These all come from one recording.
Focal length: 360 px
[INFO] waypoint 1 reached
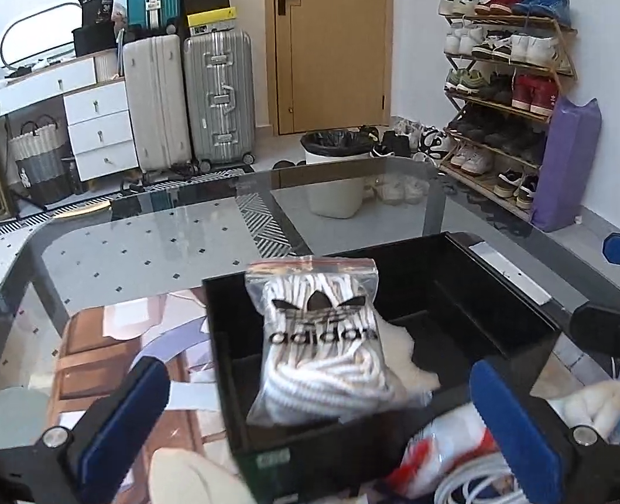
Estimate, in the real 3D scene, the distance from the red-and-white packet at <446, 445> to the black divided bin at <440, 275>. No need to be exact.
Approximately 0.15 m
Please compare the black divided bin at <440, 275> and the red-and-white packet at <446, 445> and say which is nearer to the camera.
The red-and-white packet
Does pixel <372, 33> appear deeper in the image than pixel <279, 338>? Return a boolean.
True
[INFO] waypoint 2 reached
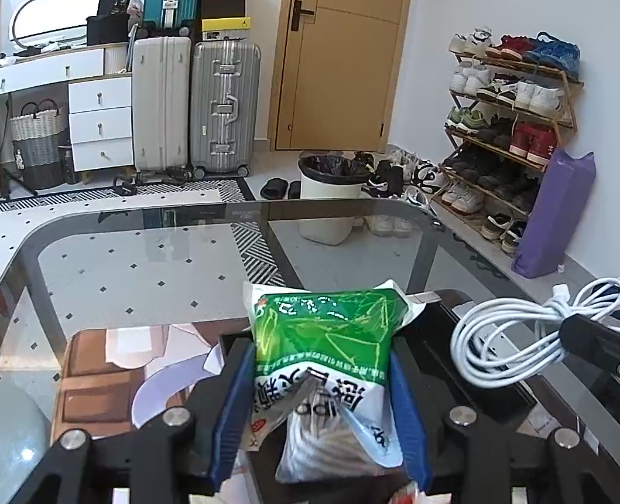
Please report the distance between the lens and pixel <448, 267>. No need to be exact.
Approximately 0.51 m
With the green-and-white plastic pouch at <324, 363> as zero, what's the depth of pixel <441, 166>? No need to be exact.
Approximately 1.76 m
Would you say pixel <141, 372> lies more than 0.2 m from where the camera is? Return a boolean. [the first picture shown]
False
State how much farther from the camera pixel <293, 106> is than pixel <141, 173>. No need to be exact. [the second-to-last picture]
Approximately 0.59 m
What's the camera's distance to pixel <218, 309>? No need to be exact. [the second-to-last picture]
Approximately 0.21 m
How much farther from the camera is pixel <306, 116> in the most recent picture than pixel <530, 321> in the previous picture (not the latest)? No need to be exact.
2.20 m
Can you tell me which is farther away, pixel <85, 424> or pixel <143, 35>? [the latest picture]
Pixel <143, 35>
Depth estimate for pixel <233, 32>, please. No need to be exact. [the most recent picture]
Approximately 1.60 m
